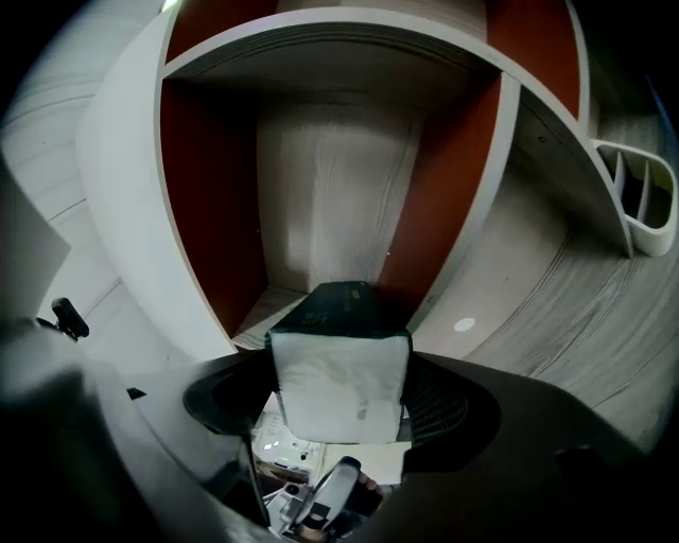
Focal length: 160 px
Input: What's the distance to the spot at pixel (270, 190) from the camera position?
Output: It's 0.20 m away.
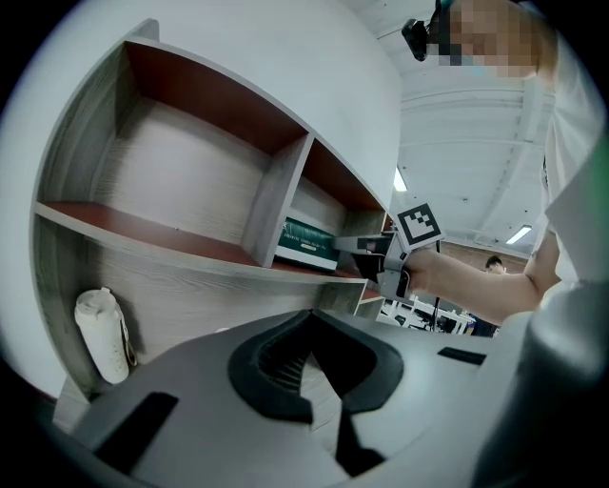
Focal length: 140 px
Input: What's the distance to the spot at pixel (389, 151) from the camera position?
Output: It's 0.66 m away.
